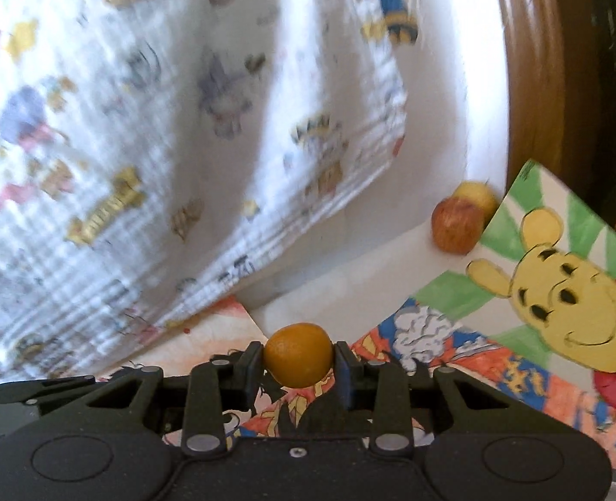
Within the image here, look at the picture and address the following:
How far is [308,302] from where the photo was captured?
0.329 metres

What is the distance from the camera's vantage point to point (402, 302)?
1.003 ft

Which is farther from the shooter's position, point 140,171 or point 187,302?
point 187,302

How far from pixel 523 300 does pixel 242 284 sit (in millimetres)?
287

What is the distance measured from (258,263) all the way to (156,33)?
20.6 cm

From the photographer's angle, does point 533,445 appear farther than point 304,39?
No

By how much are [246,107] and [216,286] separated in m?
0.155

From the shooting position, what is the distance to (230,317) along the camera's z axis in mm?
308

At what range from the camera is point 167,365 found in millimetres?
277

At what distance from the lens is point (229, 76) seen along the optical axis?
0.720ft

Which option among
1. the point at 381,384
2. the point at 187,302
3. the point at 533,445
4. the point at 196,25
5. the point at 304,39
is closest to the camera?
the point at 533,445

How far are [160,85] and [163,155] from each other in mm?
50

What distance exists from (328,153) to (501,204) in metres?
0.233

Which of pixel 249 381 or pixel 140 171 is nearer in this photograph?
pixel 249 381

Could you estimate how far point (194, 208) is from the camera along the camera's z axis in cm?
23.8

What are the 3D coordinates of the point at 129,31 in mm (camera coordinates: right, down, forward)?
(-112, -143, 148)

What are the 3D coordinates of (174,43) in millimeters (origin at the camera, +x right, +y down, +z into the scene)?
(-86, -139, 168)

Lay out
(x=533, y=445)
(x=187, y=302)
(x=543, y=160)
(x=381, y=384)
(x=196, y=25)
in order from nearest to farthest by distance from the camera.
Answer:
(x=533, y=445) < (x=381, y=384) < (x=196, y=25) < (x=187, y=302) < (x=543, y=160)

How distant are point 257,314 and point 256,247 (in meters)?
0.081

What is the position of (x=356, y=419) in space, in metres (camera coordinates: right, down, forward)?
(0.037, 0.122, 0.212)

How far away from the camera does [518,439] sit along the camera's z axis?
0.151 feet

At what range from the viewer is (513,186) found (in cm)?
33.2

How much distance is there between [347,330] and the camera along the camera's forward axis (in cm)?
29.0
